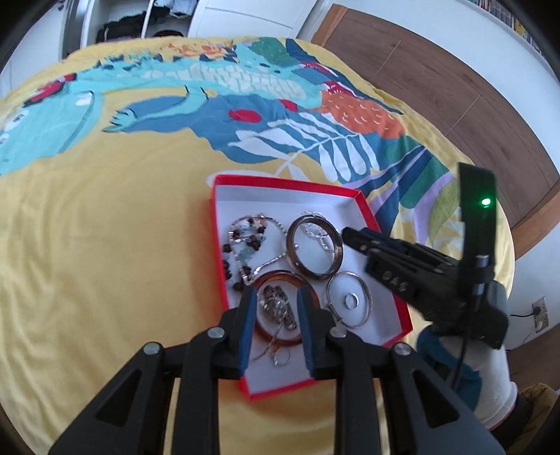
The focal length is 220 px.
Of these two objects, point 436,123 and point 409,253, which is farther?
point 436,123

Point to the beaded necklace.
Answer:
(242, 242)

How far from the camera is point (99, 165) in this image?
19.0cm

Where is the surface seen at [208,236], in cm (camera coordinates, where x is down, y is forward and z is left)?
(0.1, 20.5, 6.7)

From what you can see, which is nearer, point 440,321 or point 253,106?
point 440,321

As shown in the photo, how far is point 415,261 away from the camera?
0.13 m

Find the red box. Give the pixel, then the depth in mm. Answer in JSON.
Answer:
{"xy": [364, 207], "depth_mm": 284}

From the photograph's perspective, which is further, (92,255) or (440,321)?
(92,255)

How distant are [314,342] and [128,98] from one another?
18.24 inches

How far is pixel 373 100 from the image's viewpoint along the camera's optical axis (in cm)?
51.4

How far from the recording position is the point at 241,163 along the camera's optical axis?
273 mm

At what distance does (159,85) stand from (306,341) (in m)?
0.50

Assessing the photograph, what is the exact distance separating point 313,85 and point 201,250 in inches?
24.11

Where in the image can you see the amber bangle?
(280, 276)

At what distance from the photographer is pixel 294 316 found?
0.649 ft

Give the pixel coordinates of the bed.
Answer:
[88, 228]

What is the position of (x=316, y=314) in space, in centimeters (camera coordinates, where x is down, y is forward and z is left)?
(3.6, 9.3, -1.8)

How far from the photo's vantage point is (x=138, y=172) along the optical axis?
20.8 cm

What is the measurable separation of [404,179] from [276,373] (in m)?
0.45

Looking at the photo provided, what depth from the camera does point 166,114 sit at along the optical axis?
274 millimetres

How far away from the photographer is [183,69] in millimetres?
391
